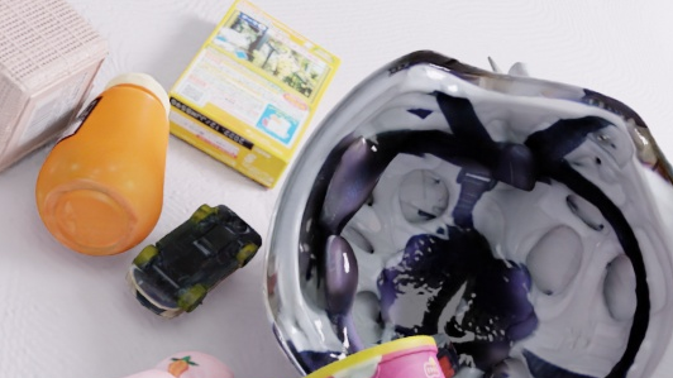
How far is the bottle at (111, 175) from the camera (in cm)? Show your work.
Edge pixels: (114, 77), (113, 255)
Actual size ≈ 10.3 cm
Size in pixels = sqrt((114 - 113)^2 + (255 - 77)^2) = 178 px
Focal length ≈ 1160 px
Depth = focal length * actual size / size in pixels = 1160 * 10.3 / 178 = 67.1 cm
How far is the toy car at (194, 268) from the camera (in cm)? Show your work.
Edge pixels: (139, 303), (240, 216)
Actual size ≈ 7.6 cm
Size in pixels = sqrt((240 - 139)^2 + (303 - 216)^2) = 133 px
Depth = focal length * actual size / size in pixels = 1160 * 7.6 / 133 = 66.3 cm
